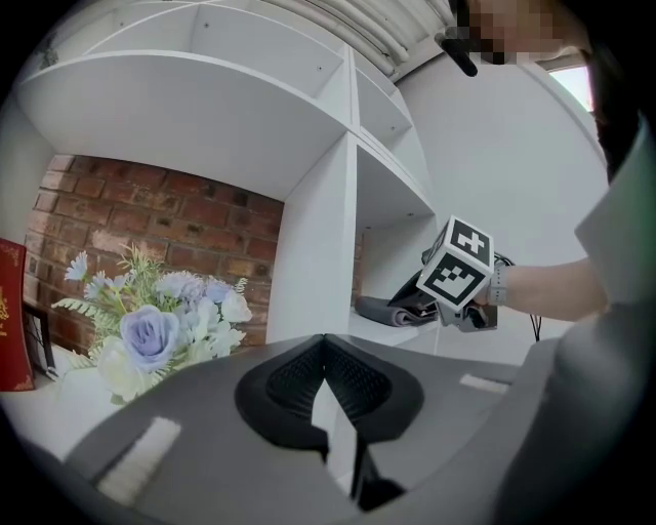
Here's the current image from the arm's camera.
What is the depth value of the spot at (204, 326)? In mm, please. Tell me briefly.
124 mm, roughly.
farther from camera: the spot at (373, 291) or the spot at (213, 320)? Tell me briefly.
The spot at (373, 291) is more distant.
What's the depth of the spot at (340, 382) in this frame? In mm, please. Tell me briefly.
Around 85 mm.
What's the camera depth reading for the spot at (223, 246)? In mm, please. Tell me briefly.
The camera is 335 mm from the spot at (223, 246).
